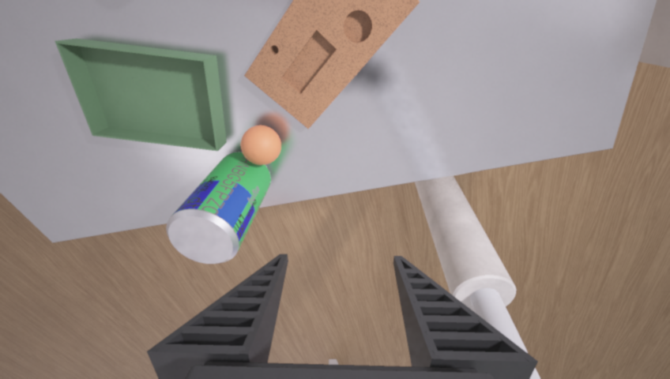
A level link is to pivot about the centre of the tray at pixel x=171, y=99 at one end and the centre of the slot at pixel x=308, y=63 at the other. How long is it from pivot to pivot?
17.3 cm
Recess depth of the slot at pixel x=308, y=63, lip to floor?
0.8 cm
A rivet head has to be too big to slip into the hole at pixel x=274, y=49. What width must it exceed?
0.8 cm
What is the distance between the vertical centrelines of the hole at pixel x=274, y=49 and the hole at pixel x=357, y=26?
8.0 cm
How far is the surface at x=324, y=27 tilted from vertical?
90 degrees
